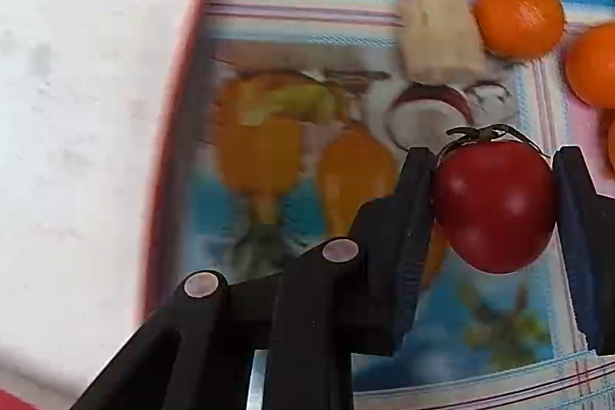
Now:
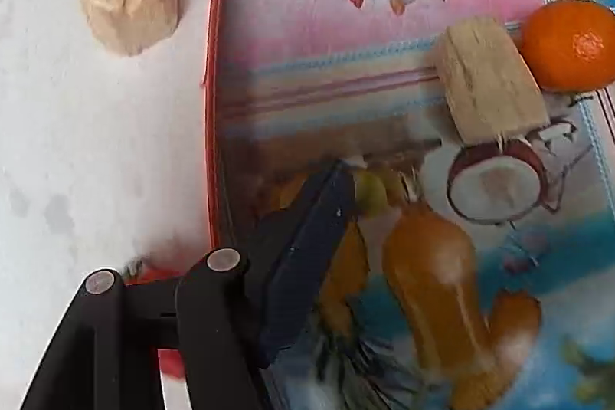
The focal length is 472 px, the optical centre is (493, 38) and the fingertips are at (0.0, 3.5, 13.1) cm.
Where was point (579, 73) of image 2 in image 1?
[517, 39]
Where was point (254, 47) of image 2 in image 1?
out of view
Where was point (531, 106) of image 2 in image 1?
[470, 53]
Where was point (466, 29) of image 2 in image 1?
out of view
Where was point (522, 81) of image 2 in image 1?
[467, 32]
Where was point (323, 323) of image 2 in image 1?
[251, 209]
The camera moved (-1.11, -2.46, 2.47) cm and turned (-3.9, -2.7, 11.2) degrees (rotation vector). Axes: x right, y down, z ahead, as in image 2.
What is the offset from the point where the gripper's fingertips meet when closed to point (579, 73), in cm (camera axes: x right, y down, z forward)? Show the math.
Same point in image 1: (517, 39)
Lens distortion: small
Corrected for the turn = (517, 39) rotated by (3.9, 2.7, -11.2) degrees = (536, 0)
Parallax in y = 0 - 73 = -73 px
Pixels from centre = 0 - 38 = -38 px
Depth = (focal length · move down - pixels from centre · move ahead) / parallax = (472 · (-2.46) - (-38) · 2.47) / (-73) = (-1161.12 - (-93.86)) / (-73) = -1067.26 / (-73) = 14.6 cm
Right of the camera = (x - centre x) · depth / focal length = (579 - 493) · 14.6 / 472 = 2.7 cm
Down from the camera = (y - centre y) · depth / focal length = (73 - 38) · 14.6 / 472 = 1.1 cm
Offset = (right, down, depth) - fingertips = (2.7, 1.1, 14.6) - (0.0, 3.5, 13.1) = (2.7, -2.4, 1.5) cm
Between the fingers? no
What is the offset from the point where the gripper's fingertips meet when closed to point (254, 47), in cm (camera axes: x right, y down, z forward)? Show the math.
Same point in image 1: out of view, so can't triangulate
Depth ≈ 14.4 cm
Right of the camera ≈ -8.0 cm
Down from the camera ≈ 0.3 cm
Offset = (right, down, depth) - fingertips = (-8.0, 0.3, 14.4) - (0.0, 3.5, 13.1) = (-8.0, -3.2, 1.3) cm
Between the fingers? no
